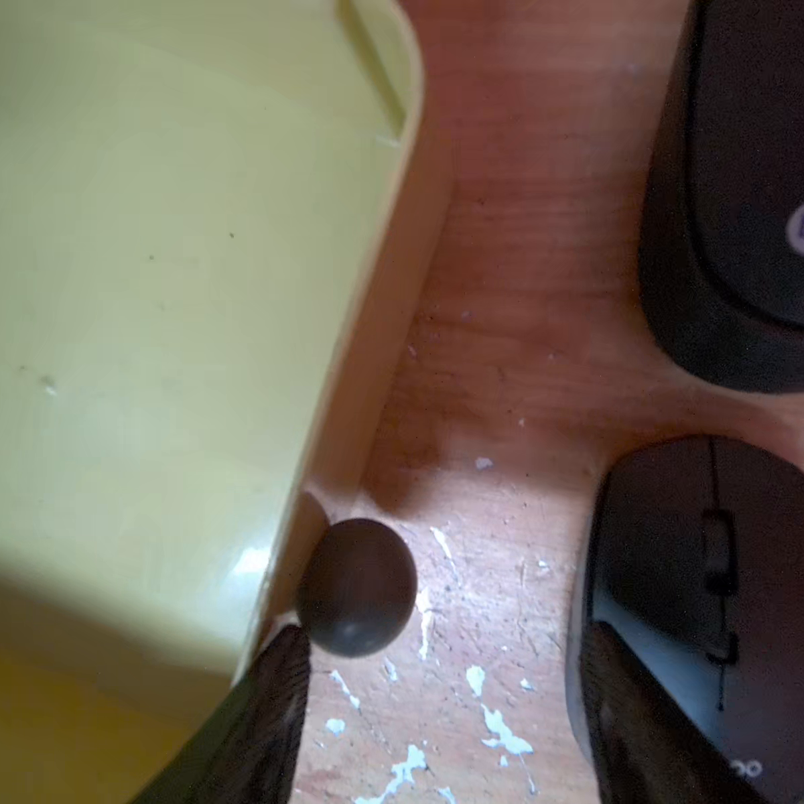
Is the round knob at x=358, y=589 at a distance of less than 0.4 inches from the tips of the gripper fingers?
Nope

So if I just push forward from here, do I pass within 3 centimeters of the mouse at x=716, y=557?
Nope

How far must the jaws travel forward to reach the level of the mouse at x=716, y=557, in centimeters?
1.5 centimeters from the fingertips.

